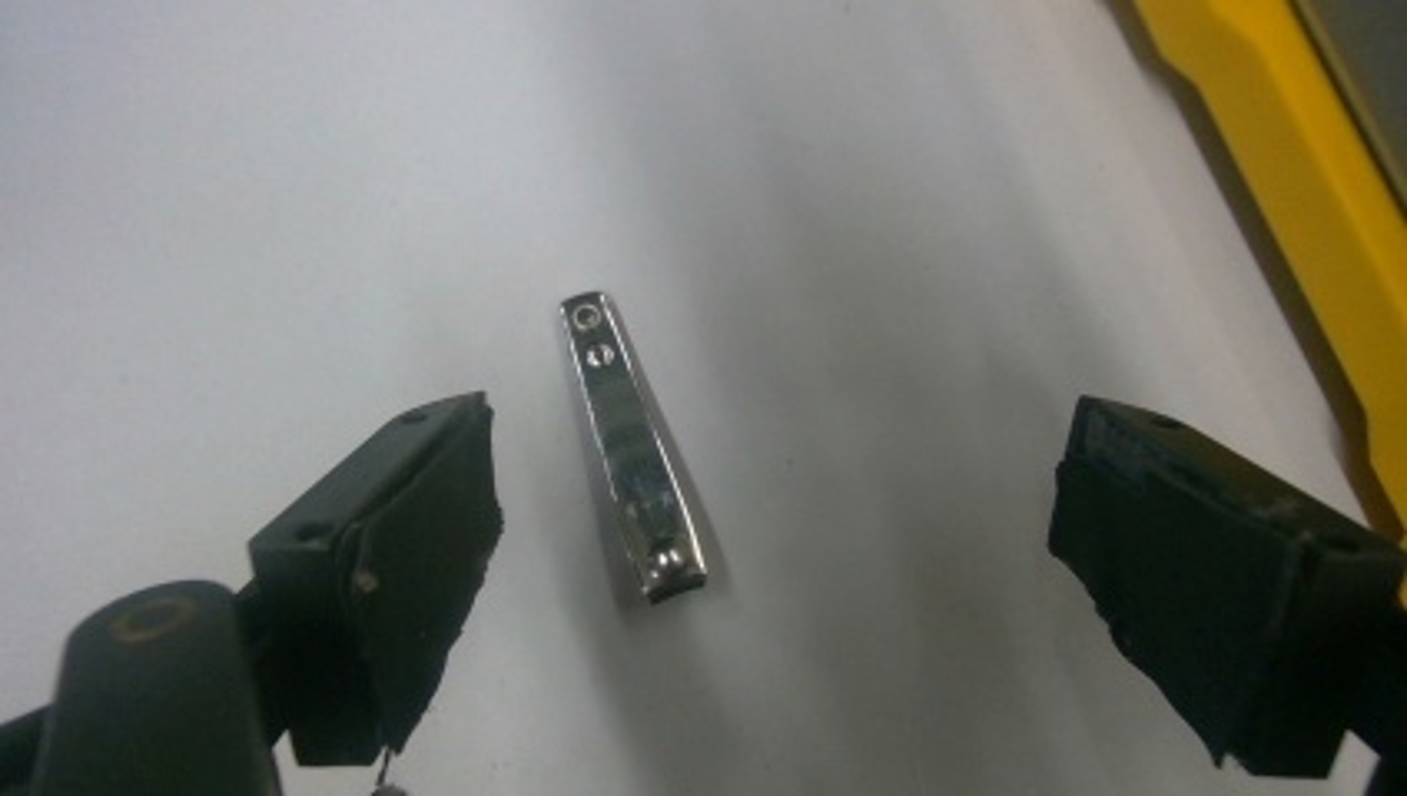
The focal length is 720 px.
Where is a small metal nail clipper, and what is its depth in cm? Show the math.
Pixel: (632, 446)
Opposite edges: (591, 294), (675, 591)
Span in the image = sqrt((675 - 591)^2 + (591 - 294)^2) = 309 px
Actual span ≈ 5.7 cm
Depth = focal length * actual span / span in the image = 720 * 5.7 / 309 = 13.3 cm
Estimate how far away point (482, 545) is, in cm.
9.4
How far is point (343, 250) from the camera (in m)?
0.14
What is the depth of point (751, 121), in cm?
15.0
